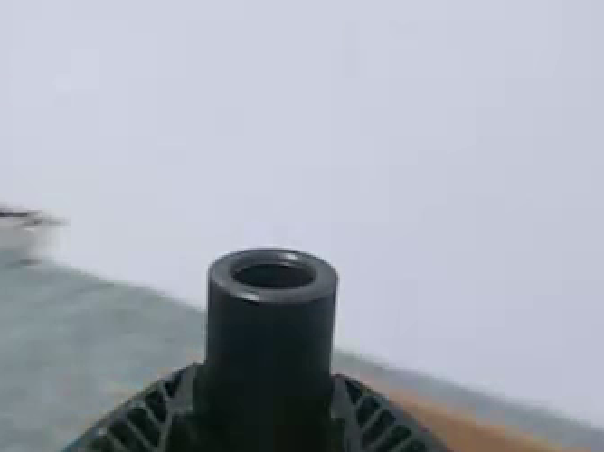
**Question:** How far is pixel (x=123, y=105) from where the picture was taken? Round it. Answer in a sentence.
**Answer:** Pixel (x=123, y=105) sits about 47 cm away.

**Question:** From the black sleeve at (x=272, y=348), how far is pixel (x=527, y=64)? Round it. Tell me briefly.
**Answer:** roughly 32 cm

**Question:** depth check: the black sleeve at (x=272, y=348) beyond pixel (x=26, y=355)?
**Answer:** Nope

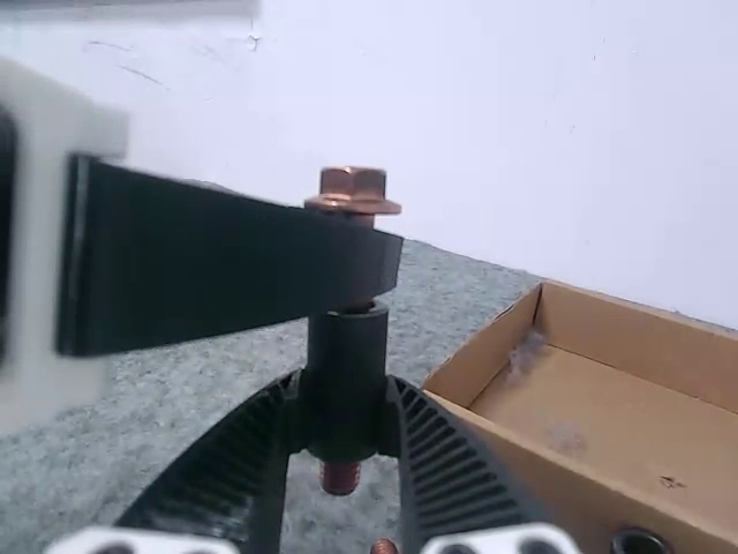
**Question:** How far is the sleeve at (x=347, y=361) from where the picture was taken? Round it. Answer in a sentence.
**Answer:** The sleeve at (x=347, y=361) sits about 11 cm away.

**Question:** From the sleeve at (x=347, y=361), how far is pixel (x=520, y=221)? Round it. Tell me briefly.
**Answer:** roughly 38 cm

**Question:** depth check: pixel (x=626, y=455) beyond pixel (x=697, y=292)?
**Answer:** Nope

